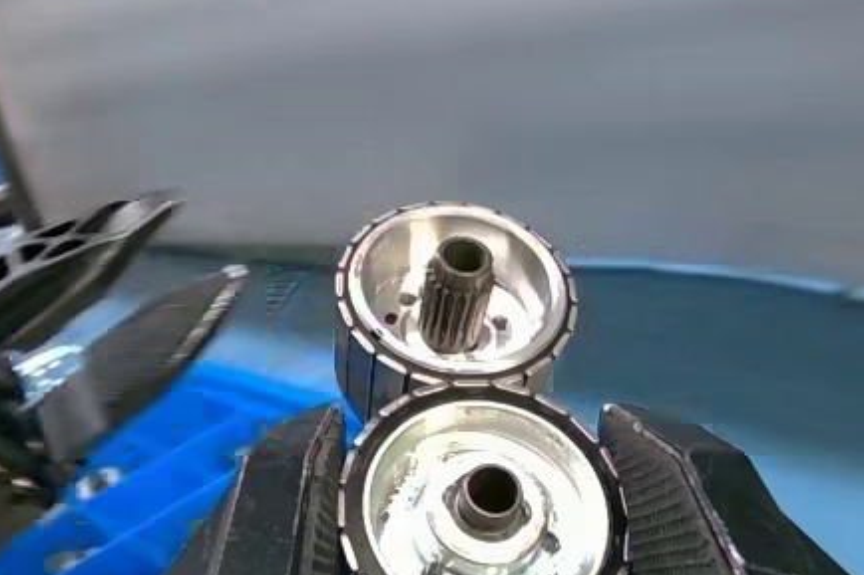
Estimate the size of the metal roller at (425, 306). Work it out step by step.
Real size ≈ 3.1 cm
Opposite edges: (340, 320), (572, 283)
Apparent size = sqrt((572 - 340)^2 + (320 - 283)^2) = 235 px
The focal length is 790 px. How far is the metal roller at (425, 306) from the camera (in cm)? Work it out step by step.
Distance from the camera = focal length * real size / apparent size = 790 * 3.1 / 235 = 10.4 cm
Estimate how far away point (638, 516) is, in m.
0.086
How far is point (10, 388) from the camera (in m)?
0.186
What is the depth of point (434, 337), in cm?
10.3
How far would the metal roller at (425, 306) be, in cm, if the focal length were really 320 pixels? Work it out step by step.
Distance from the camera = focal length * real size / apparent size = 320 * 3.1 / 235 = 4.2 cm
